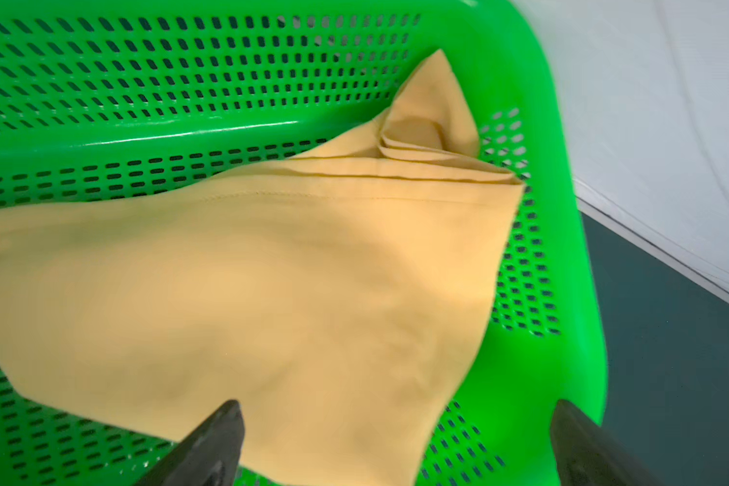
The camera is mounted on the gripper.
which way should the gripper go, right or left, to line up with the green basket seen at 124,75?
Left
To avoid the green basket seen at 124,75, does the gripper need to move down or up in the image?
Down
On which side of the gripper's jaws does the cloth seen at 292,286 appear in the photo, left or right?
Left
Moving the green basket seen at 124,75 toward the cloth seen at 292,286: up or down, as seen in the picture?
Down
